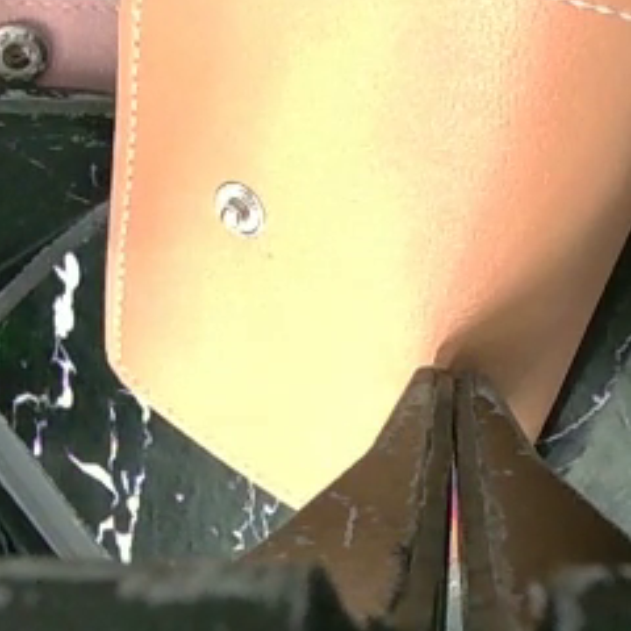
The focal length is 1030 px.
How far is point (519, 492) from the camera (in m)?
0.098
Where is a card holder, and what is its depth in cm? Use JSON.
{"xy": [390, 145], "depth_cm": 13.3}
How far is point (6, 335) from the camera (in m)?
0.293
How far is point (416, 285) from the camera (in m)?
0.141
